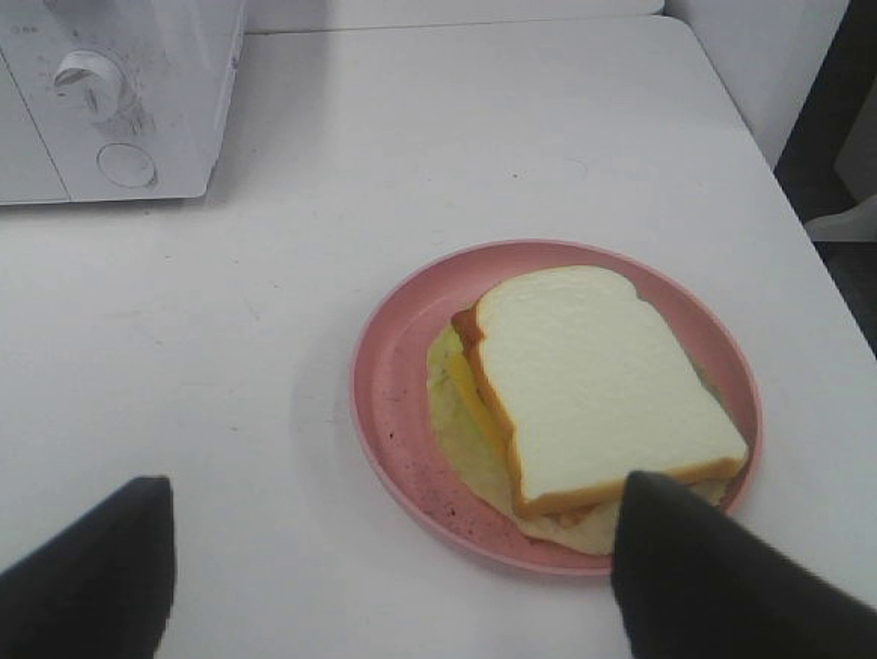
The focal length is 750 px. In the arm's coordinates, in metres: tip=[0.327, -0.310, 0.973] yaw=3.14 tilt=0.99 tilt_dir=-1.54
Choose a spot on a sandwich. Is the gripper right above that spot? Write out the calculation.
Sandwich: at (567, 388)
Going straight down, the gripper lands: below the picture
Gap right in the picture ≈ 0.081 m
Gap up in the picture ≈ 0.145 m
Picture right, in the arm's axes = (cos(yaw), sin(yaw)) = (cos(3.14), sin(3.14)) = (-1.000, 0.002)
Picture up, in the arm's axes = (-sin(yaw), cos(yaw)) = (-0.002, -1.000)
Move = gap right × picture right + gap up × picture up = 0.081 × (-1.000, 0.002) + 0.145 × (-0.002, -1.000) = (-0.081, -0.145) m
New position = tip + move = (0.327, -0.310) + (-0.081, -0.145) = (0.246, -0.455) m
Distance to move = √((-0.081)² + (-0.145)²) = 0.166 m
Lined up (within 0.02 m)? 0.166 ≥ 0.02, so no
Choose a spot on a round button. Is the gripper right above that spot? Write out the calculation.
Round button: at (125, 165)
Going straight down, the gripper lands: below the picture
Gap right in the picture ≈ -0.178 m
Gap up in the picture ≈ 0.337 m
Picture right, in the arm's axes = (cos(yaw), sin(yaw)) = (cos(3.14), sin(3.14)) = (-1.000, 0.002)
Picture up, in the arm's axes = (-sin(yaw), cos(yaw)) = (-0.002, -1.000)
Move = gap right × picture right + gap up × picture up = -0.178 × (-1.000, 0.002) + 0.337 × (-0.002, -1.000) = (0.177, -0.337) m
New position = tip + move = (0.327, -0.310) + (0.177, -0.337) = (0.504, -0.647) m
Distance to move = √(0.177² + (-0.337)²) = 0.381 m
Lined up (within 0.02 m)? 0.381 ≥ 0.02, so no
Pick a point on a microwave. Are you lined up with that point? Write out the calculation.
Microwave: at (51, 101)
Going straight down, the gripper lands: below the picture
Gap right in the picture ≈ -0.208 m
Gap up in the picture ≈ 0.339 m
Picture right, in the arm's axes = (cos(yaw), sin(yaw)) = (cos(3.14), sin(3.14)) = (-1.000, 0.002)
Picture up, in the arm's axes = (-sin(yaw), cos(yaw)) = (-0.002, -1.000)
Move = gap right × picture right + gap up × picture up = -0.208 × (-1.000, 0.002) + 0.339 × (-0.002, -1.000) = (0.207, -0.339) m
New position = tip + move = (0.327, -0.310) + (0.207, -0.339) = (0.534, -0.649) m
Distance to move = √(0.207² + (-0.339)²) = 0.397 m
Lined up (within 0.02 m)? 0.397 ≥ 0.02, so no
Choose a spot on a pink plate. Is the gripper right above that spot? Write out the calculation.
Pink plate: at (389, 398)
Going straight down, the gripper lands: below the picture
Gap right in the picture ≈ -0.006 m
Gap up in the picture ≈ 0.168 m
Picture right, in the arm's axes = (cos(yaw), sin(yaw)) = (cos(3.14), sin(3.14)) = (-1.000, 0.002)
Picture up, in the arm's axes = (-sin(yaw), cos(yaw)) = (-0.002, -1.000)
Move = gap right × picture right + gap up × picture up = -0.006 × (-1.000, 0.002) + 0.168 × (-0.002, -1.000) = (0.006, -0.168) m
New position = tip + move = (0.327, -0.310) + (0.006, -0.168) = (0.333, -0.478) m
Distance to move = √(0.006² + (-0.168)²) = 0.168 m
Lined up (within 0.02 m)? 0.168 ≥ 0.02, so no
